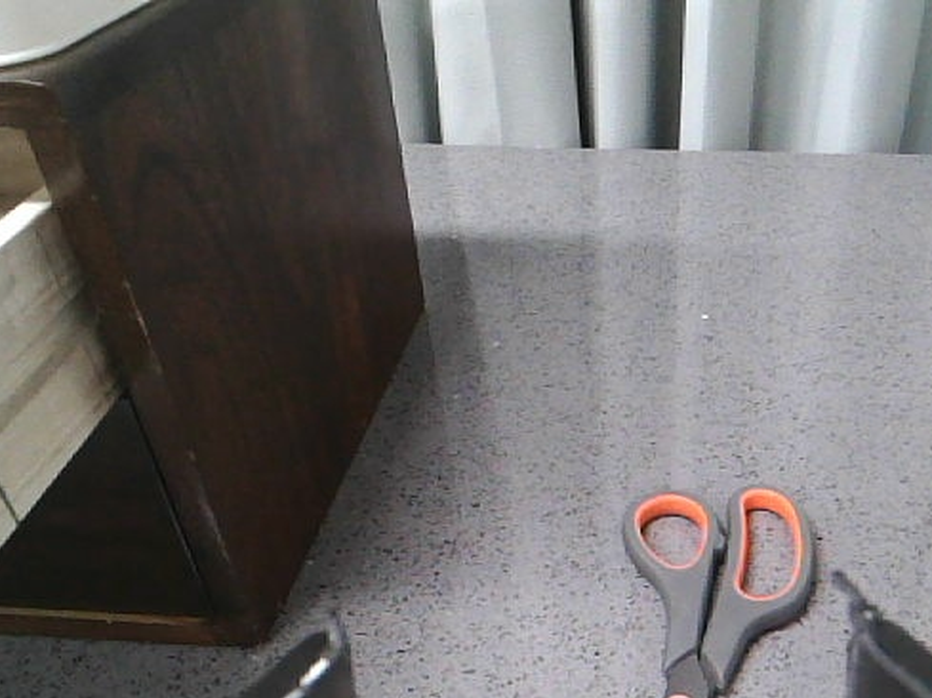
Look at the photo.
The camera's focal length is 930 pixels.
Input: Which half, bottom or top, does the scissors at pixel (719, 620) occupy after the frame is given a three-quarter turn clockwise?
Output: top
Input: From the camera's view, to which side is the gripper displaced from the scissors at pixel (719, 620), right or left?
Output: left
